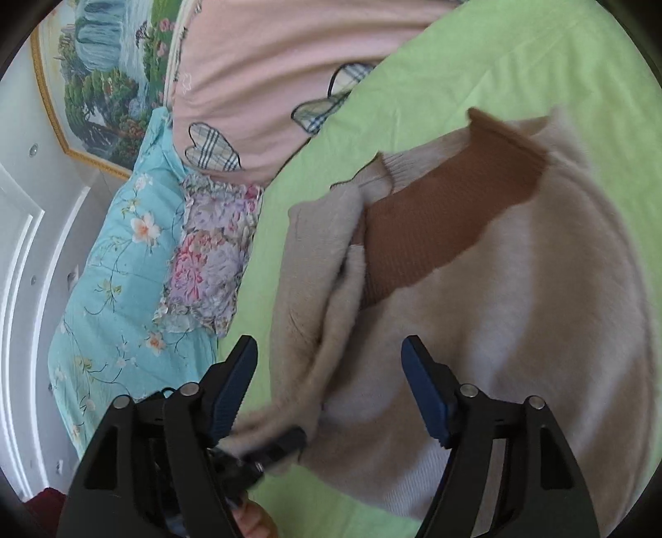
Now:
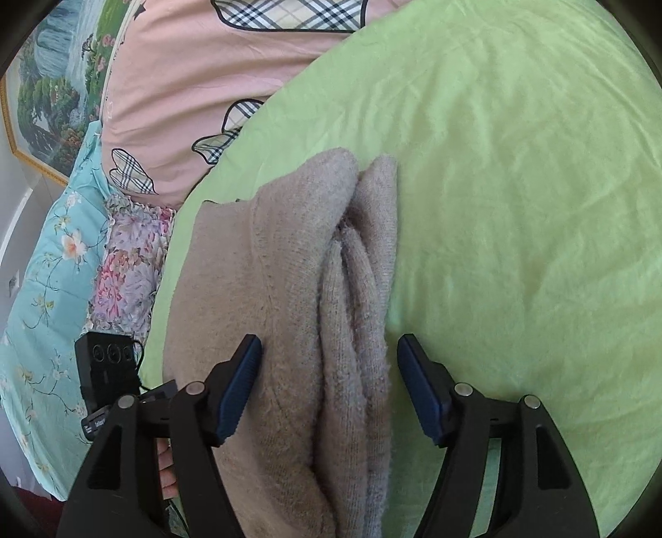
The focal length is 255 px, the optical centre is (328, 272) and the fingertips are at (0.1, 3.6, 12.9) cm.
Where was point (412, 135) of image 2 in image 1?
[573, 92]
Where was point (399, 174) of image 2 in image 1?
[578, 122]
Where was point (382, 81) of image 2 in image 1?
[522, 44]
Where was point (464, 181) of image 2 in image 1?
[631, 132]
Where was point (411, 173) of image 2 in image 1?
[586, 124]
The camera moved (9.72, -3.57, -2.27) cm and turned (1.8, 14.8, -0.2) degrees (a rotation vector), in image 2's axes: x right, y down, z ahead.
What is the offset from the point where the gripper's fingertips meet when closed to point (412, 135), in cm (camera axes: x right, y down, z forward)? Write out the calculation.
Same point in image 1: (573, 92)
Lens distortion: too large to triangulate
Depth by eye ≈ 14.8 cm
Right of the camera ≈ 5.7 cm
Down from the camera ≈ -9.3 cm
Offset = (right, down, depth) - fingertips = (5.7, -9.3, 14.8) - (0.1, 3.6, 12.9) = (5.6, -12.9, 1.9) cm
Is that point where the fingertips would close? no
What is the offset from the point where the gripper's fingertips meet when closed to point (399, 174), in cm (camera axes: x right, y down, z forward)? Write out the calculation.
Same point in image 1: (578, 122)
Lens distortion: too large to triangulate
Depth by eye ≈ 15.1 cm
Right of the camera ≈ 4.6 cm
Down from the camera ≈ -6.3 cm
Offset = (right, down, depth) - fingertips = (4.6, -6.3, 15.1) - (0.1, 3.6, 12.9) = (4.5, -9.9, 2.2) cm
Is that point where the fingertips would close? no
